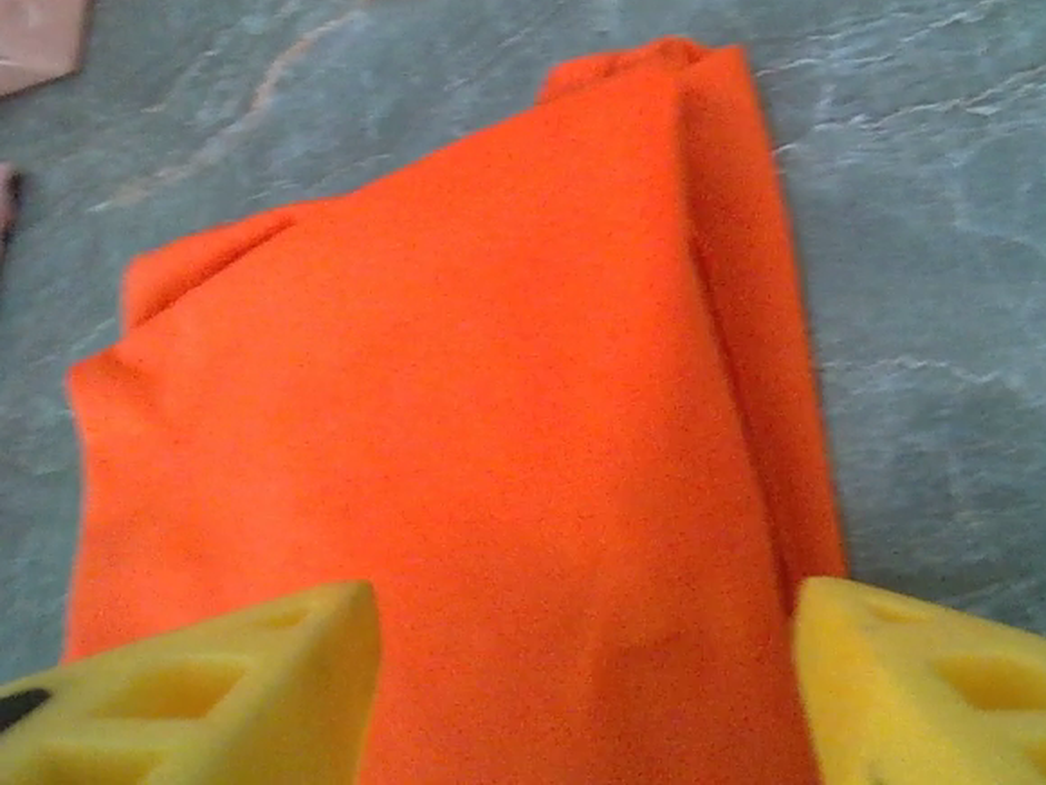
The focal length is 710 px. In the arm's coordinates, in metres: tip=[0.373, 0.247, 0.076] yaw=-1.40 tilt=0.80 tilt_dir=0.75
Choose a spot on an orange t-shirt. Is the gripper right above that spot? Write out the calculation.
Orange t-shirt: at (449, 443)
Where the gripper would land: (668, 585)
Error right in the image ≈ -0.046 m
Error up in the image ≈ 0.025 m
Image right, in the arm's axes = (cos(yaw), sin(yaw)) = (cos(-1.40), sin(-1.40)) = (0.170, -0.985)
Image up, in the arm's axes = (-sin(yaw), cos(yaw)) = (0.985, 0.170)
Move = error right × image right + error up × image up = -0.046 × (0.170, -0.985) + 0.025 × (0.985, 0.170) = (0.017, 0.050) m
Target = tip + move = (0.373, 0.247) + (0.017, 0.050) = (0.390, 0.297) m
Length of the move = √(0.017² + 0.050²) = 0.053 m
Lined up (within 0.02 m)? 0.053 ≥ 0.02, so no
